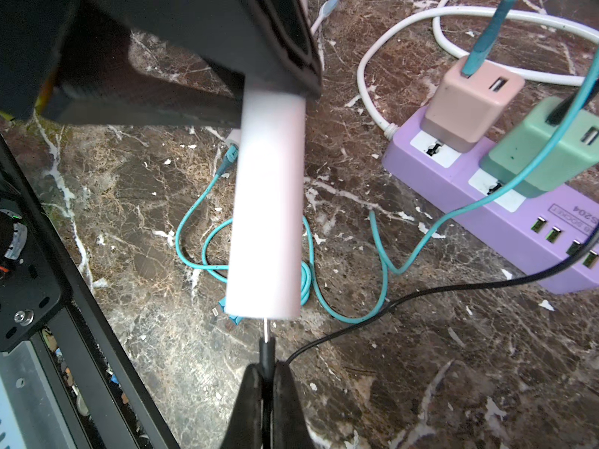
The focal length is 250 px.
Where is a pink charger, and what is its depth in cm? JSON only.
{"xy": [467, 103], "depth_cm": 16.0}
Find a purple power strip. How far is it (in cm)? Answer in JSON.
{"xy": [507, 242], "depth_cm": 17.9}
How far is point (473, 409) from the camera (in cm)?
16.4
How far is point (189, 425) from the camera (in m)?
0.18
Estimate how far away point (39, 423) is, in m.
0.20
